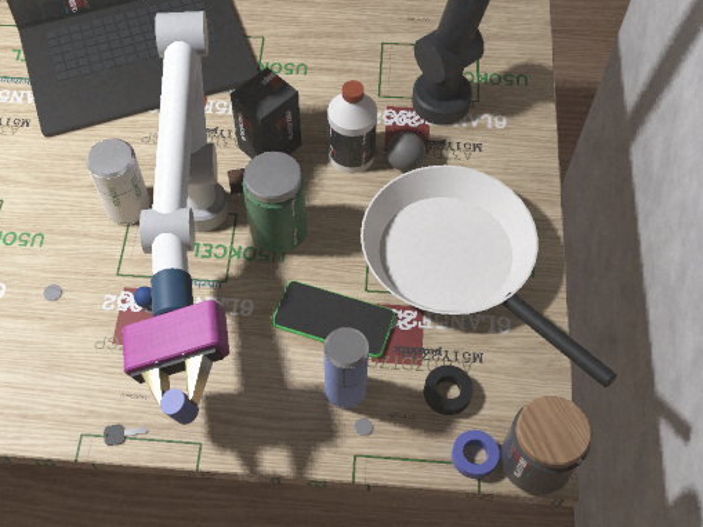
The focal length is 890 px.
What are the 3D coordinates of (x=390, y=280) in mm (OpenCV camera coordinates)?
(53, 24, 1236)

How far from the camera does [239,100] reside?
4.080 feet

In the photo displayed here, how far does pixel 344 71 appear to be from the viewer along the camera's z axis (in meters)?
1.435

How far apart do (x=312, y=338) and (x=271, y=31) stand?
22.38 inches

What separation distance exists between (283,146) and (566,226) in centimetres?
90.9

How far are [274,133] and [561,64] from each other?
1312 millimetres

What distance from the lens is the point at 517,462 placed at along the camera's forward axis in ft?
3.418

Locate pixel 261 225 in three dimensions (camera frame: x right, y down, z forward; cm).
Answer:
(-12.1, -5.1, 120.1)

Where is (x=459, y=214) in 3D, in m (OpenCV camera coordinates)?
(0.154, -0.070, 1.293)

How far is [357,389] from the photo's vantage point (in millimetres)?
1096

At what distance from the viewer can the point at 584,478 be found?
1.703 meters

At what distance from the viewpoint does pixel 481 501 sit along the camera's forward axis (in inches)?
69.86

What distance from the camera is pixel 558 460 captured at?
99.9 cm

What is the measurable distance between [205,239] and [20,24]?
0.521 meters

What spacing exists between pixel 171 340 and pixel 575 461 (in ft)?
1.547

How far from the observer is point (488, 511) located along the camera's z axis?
1.765 metres

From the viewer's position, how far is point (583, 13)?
2.456 meters
